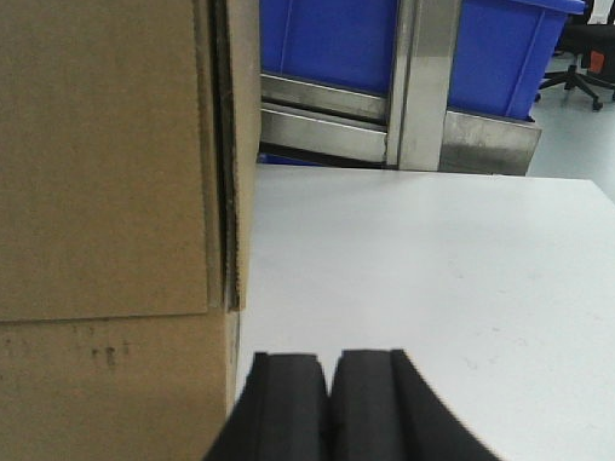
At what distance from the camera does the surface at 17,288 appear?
about 21.4 centimetres

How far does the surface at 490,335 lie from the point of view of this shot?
about 43.0 centimetres

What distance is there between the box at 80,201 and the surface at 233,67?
about 6.7 centimetres

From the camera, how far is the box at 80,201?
about 20.1 centimetres

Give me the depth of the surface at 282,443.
about 8.4 centimetres

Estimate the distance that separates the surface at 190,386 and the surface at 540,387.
about 23.9 centimetres

